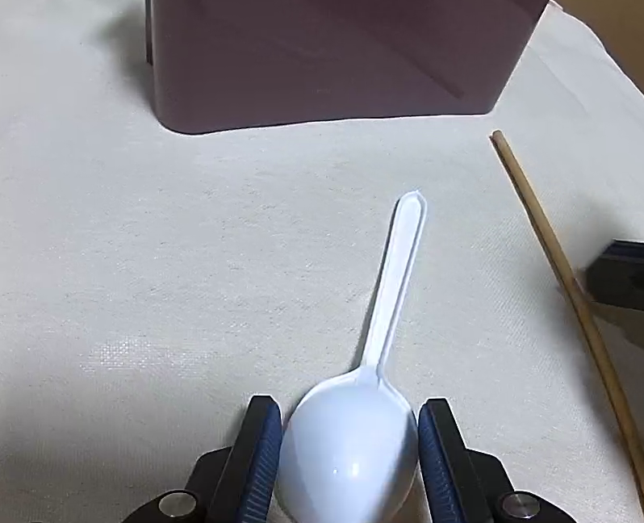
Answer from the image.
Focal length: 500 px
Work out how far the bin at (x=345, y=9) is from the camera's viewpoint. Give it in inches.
Around 6.7 inches
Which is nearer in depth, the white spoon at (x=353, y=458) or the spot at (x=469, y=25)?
The white spoon at (x=353, y=458)
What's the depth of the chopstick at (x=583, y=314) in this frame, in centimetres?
Around 17.4 centimetres
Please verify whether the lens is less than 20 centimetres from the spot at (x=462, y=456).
Yep
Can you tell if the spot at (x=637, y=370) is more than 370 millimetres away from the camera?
Nope
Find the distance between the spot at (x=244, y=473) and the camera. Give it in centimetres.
Around 8.5 centimetres
